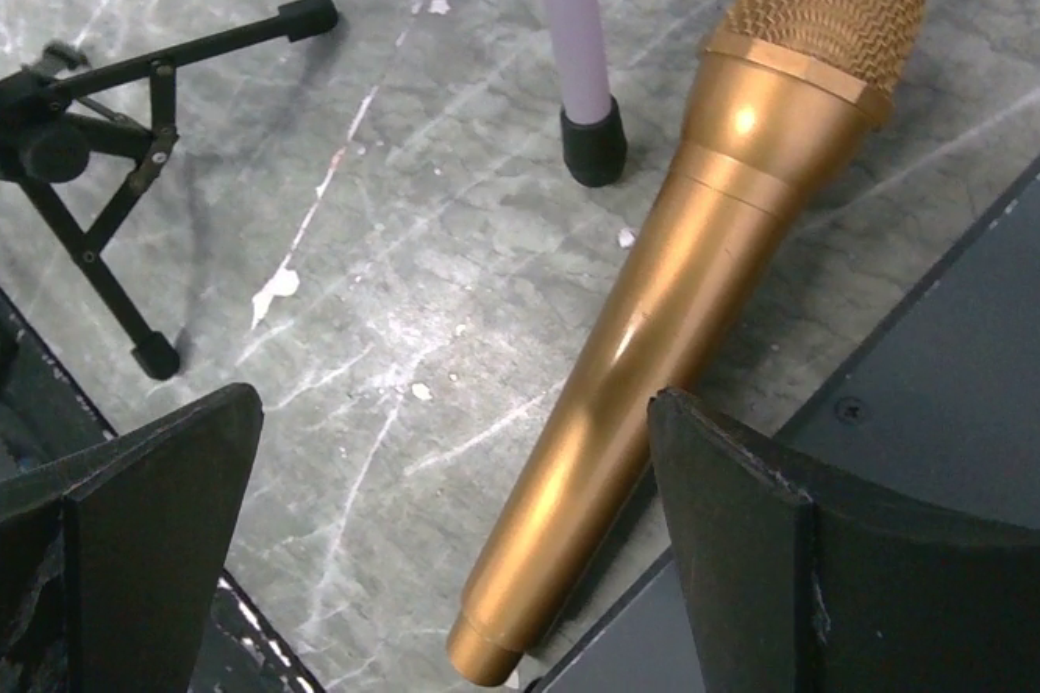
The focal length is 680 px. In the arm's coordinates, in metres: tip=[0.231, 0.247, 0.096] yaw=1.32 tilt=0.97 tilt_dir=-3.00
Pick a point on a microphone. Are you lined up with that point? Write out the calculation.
Microphone: pixel (804, 53)
Where the gripper would land, going straight down: (558, 378)
Error right in the image ≈ 0.067 m
Error up in the image ≈ 0.077 m
Image right, in the arm's axes = (cos(yaw), sin(yaw)) = (cos(1.32), sin(1.32)) = (0.248, 0.969)
Image up, in the arm's axes = (-sin(yaw), cos(yaw)) = (-0.969, 0.248)
Move = error right · image right + error up · image up = 0.067 · (0.248, 0.969) + 0.077 · (-0.969, 0.248) = (-0.058, 0.084) m
Goal = tip + move = (0.231, 0.247) + (-0.058, 0.084) = (0.173, 0.331) m
Length of the move = √((-0.058)² + 0.084²) = 0.102 m
Lined up (within 0.02 m)? 0.102 ≥ 0.02, so no
